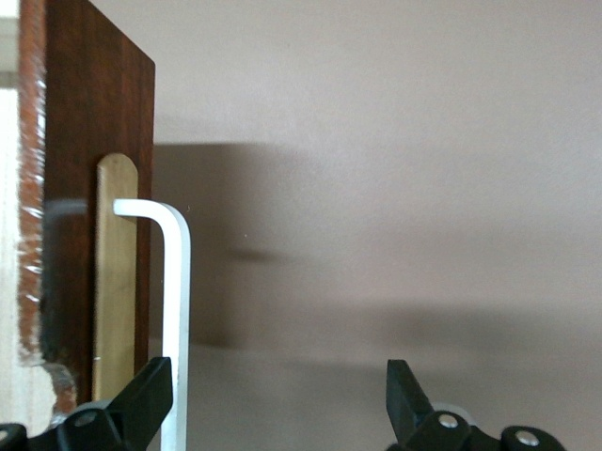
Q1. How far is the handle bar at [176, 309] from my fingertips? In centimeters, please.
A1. about 5.3 cm

